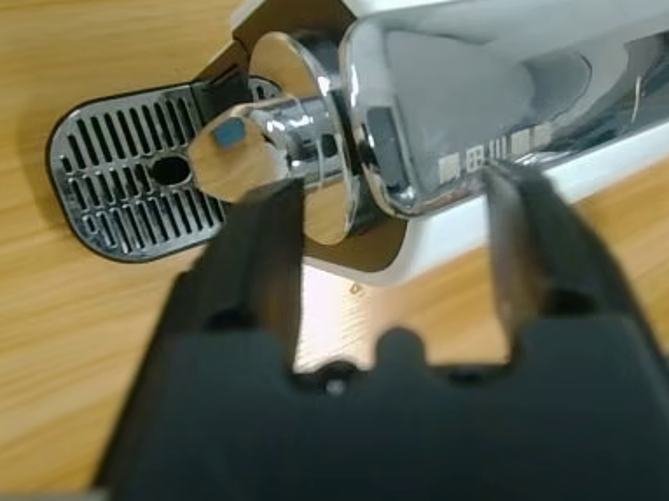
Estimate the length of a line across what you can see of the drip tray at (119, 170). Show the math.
True span ≈ 8.3 cm
Edges: (128, 95), (159, 256)
Apparent span = √((159 − 128)² + (256 − 95)²) = 164 px
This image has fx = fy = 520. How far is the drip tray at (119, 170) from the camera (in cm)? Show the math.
Distance from the camera = focal length × true span / apparent span = 520 × 8.3 / 164 = 26.3 cm
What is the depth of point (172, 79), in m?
0.292
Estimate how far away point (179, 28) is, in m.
0.292
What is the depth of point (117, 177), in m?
0.258
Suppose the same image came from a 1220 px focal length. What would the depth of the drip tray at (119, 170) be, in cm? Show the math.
Distance from the camera = focal length × true span / apparent span = 1220 × 8.3 / 164 = 61.7 cm
